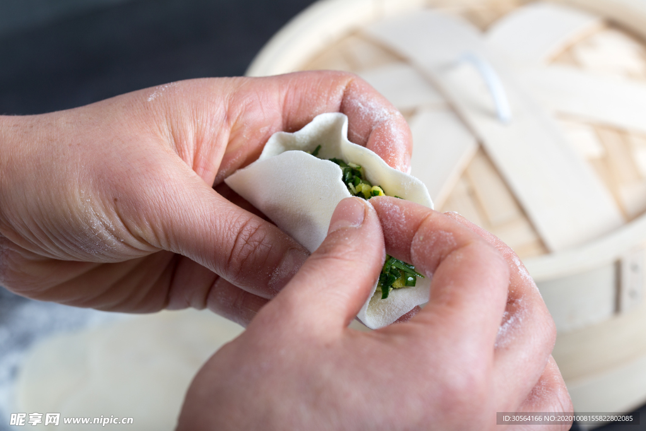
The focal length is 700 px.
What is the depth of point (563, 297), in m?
0.286
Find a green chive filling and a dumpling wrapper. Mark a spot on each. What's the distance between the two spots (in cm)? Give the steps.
Green chive filling: pixel (391, 264), depth ≈ 21.7 cm
Dumpling wrapper: pixel (321, 192), depth ≈ 22.1 cm
Difference across the image ≈ 3.1 cm
Depth difference = 22.1 - 21.7 = 0.4 cm
Straight-line distance = sqrt(difference across the image^2 + depth difference^2) = sqrt(3.1^2 + 0.4^2) = 3.1 cm
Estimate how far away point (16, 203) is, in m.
0.238
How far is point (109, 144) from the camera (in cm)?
22.8
